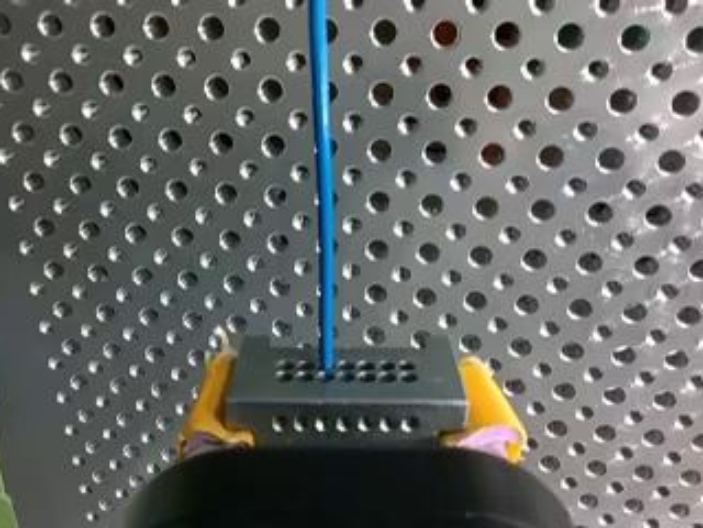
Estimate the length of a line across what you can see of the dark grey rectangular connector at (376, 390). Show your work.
Physical span ≈ 4.0 cm
Edges: (229, 390), (464, 390)
Span in pixels = 464 − 229 = 235 px
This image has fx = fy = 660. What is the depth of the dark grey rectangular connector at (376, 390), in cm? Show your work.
Distance = focal length × physical span / span in pixels = 660 × 4.0 / 235 = 11.2 cm
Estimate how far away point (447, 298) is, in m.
0.27
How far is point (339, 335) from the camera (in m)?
0.28
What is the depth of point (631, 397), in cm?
27.7
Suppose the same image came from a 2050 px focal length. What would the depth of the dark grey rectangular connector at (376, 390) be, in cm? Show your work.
Distance = focal length × physical span / span in pixels = 2050 × 4.0 / 235 = 34.9 cm
